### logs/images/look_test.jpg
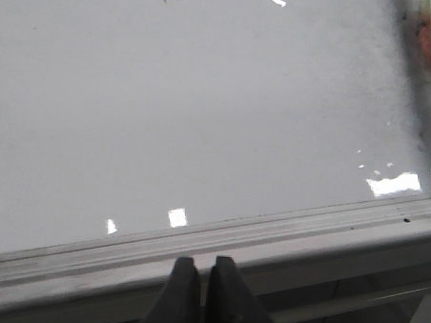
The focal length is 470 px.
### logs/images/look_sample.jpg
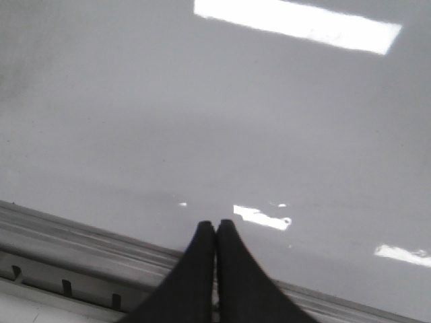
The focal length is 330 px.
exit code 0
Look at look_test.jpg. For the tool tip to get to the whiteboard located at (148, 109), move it 0.02 meters to the left, 0.03 meters up and 0.08 meters forward.
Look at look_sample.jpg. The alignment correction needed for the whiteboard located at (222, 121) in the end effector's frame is 0.00 meters to the right and 0.02 meters up.
